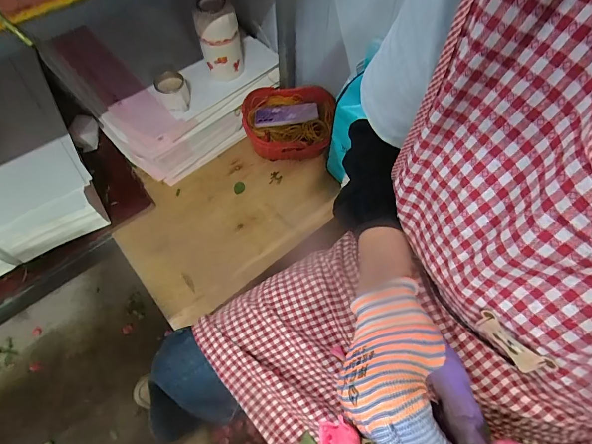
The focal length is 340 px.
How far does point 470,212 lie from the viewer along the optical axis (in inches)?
8.37

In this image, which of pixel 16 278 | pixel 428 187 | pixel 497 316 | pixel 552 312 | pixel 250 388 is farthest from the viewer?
pixel 16 278

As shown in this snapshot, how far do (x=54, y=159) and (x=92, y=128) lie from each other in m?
0.199

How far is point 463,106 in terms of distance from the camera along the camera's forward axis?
0.669 feet

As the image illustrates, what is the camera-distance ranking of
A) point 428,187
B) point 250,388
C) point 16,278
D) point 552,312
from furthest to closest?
point 16,278, point 250,388, point 428,187, point 552,312

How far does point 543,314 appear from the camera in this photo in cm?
18.8

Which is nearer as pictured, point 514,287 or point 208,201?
point 514,287

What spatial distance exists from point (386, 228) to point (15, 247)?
30.08 inches

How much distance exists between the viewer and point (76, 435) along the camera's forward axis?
0.837 meters

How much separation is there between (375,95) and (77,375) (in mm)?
1063

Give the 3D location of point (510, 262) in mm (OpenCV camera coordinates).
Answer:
(119, 22, 187)

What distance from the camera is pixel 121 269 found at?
3.554ft

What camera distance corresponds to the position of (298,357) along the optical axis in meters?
0.456

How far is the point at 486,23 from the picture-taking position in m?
0.176

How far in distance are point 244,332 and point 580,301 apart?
39.2 cm

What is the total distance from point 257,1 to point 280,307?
702mm

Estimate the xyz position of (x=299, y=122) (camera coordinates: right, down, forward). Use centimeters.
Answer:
(0.9, -25.1, 84.8)

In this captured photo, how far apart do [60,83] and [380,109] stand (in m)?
0.916

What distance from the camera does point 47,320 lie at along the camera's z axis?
1.010 metres

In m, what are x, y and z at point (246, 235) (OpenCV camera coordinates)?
(-0.119, 0.033, 0.817)

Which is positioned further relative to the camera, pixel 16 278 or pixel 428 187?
pixel 16 278

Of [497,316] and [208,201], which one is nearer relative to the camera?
[497,316]

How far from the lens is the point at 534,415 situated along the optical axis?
0.979 feet
